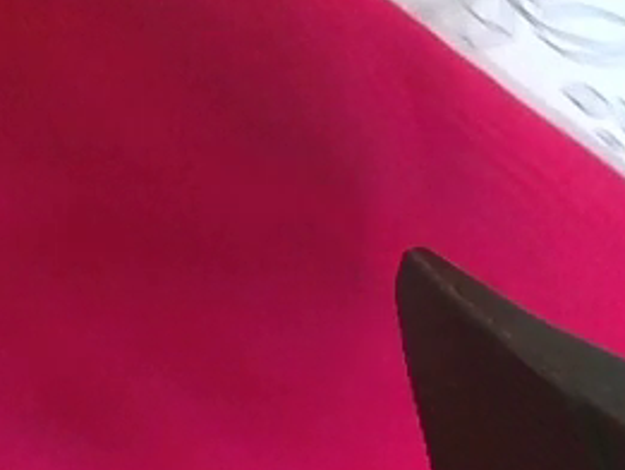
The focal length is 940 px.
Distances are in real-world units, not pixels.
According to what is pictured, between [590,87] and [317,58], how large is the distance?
48 millimetres

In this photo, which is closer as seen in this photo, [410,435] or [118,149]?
[118,149]

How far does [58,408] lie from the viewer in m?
0.170

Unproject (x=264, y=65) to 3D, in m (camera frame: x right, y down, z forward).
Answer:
(-0.008, -0.028, 0.155)

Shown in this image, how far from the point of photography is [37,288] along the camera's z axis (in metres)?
0.163

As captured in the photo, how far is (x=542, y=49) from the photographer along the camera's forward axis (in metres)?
0.164

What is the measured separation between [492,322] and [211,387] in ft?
0.240

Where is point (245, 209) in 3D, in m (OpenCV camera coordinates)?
(-0.012, -0.004, 0.163)

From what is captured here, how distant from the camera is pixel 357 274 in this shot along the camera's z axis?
0.169 m

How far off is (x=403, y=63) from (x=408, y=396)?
0.061m

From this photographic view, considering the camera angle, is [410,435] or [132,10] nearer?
[132,10]

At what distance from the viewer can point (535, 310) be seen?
0.575 feet

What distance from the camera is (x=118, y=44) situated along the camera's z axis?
0.151m

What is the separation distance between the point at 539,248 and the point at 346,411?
45 mm

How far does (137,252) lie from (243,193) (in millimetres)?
21

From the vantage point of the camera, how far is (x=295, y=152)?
6.31 inches

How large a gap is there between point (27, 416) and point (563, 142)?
4.19 inches

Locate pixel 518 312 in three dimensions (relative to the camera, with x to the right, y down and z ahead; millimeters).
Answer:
(24, 9, 118)

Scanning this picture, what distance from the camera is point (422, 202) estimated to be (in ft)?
0.543

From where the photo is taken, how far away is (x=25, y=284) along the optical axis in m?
0.162
